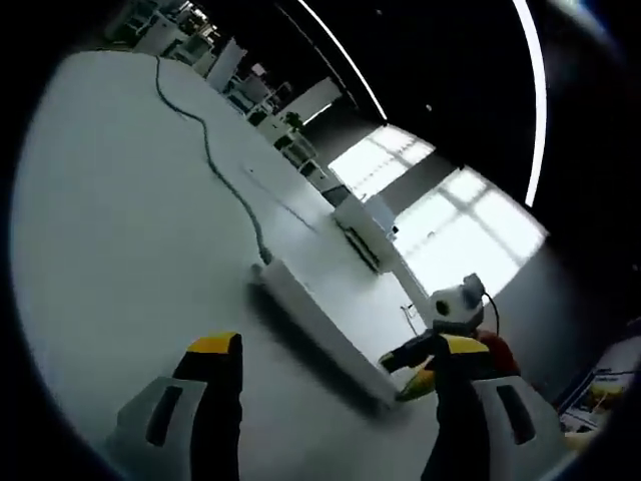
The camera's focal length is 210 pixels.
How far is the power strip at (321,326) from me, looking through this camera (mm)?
179
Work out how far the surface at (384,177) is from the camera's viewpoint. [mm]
3472
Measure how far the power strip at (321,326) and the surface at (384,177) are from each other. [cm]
359.4
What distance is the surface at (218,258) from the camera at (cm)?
17.3
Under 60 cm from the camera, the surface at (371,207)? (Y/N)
N
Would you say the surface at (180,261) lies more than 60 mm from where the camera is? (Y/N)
Y
